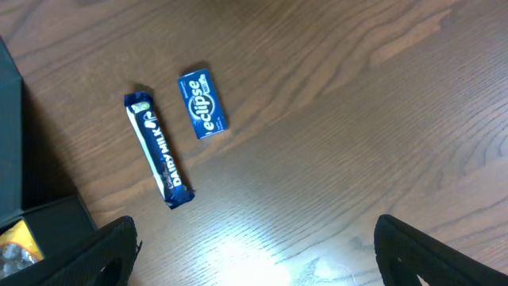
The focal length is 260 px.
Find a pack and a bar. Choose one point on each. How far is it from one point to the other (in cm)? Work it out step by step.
Pack: at (202, 103), depth ≈ 30.5 cm
Bar: at (159, 151), depth ≈ 30.5 cm
Offset in the image plane ≈ 7.6 cm
Depth offset = 30.5 − 30.5 = 0.0 cm
Distance = √(offset in the image plane² + depth offset²) = √(7.6² + 0.0²) = 7.6 cm
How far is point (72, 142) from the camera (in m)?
0.33
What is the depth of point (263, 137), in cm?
32.9
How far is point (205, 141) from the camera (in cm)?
33.0
